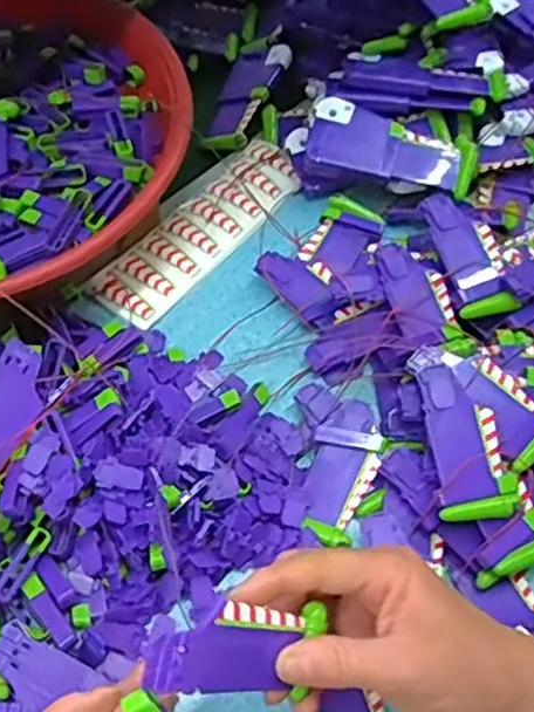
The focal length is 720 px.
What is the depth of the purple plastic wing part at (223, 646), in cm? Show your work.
Edges: (158, 638), (322, 635)
True span ≈ 6.8 cm
Apparent span = √((322 − 158)² + (638 − 635)²) = 164 px
Distance from the camera = focal length × true span ÷ apparent span = 720 × 6.8 ÷ 164 = 29.9 cm
